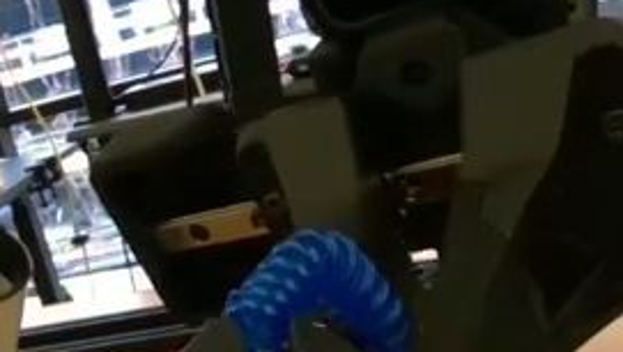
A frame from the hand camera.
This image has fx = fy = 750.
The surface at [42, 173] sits 89.9in from the camera.
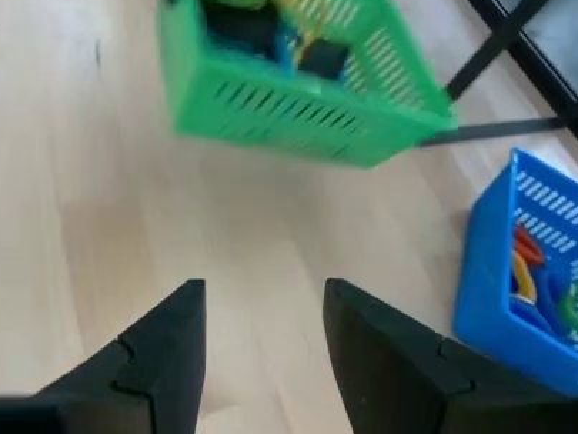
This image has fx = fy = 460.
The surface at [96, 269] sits 9.4in from the camera.
